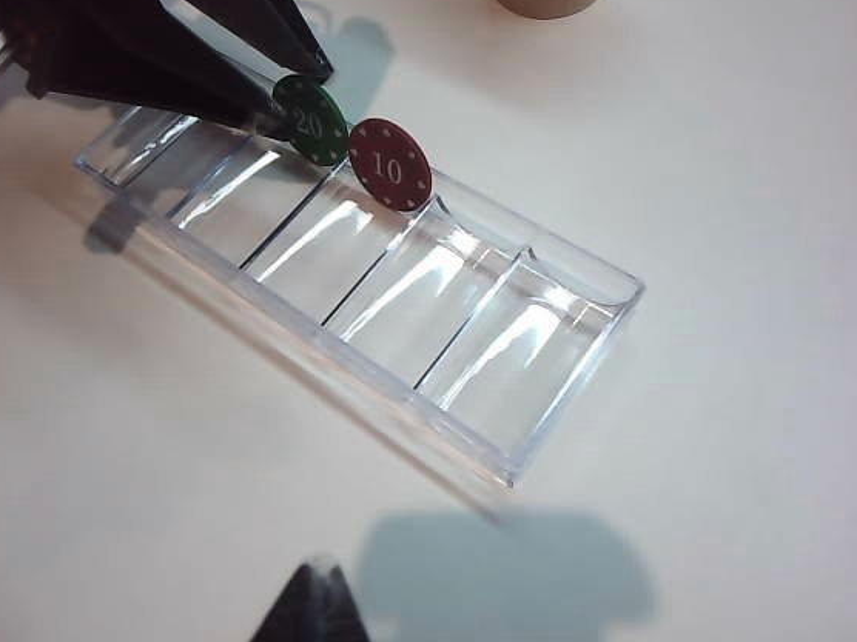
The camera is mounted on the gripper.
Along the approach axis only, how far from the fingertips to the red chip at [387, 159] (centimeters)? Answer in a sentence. Only counting the approach direction, the red chip at [387, 159] is forward of the fingertip plane by 18.3 cm.
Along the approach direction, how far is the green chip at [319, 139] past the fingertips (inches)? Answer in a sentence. The fingertips would come level with the green chip at [319, 139] after a forward move of 8.0 in.
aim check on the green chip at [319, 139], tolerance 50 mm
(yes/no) Yes.
